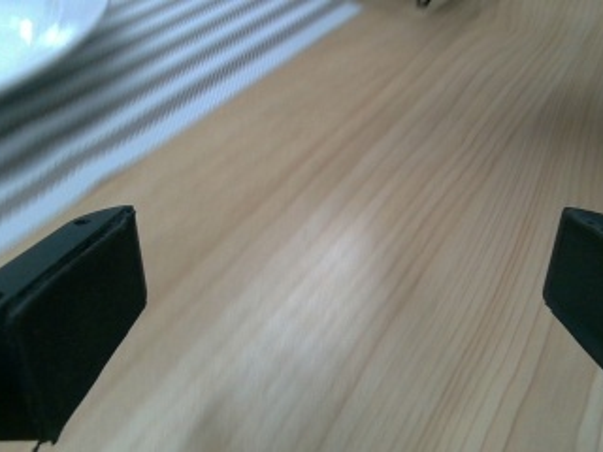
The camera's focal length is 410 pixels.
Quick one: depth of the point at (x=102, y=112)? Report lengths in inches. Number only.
9

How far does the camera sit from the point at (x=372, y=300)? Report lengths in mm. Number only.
154

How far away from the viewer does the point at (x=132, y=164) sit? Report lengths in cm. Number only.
20

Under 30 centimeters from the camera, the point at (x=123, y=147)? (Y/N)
Y

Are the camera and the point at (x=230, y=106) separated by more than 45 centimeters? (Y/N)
N

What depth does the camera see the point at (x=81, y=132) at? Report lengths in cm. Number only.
21

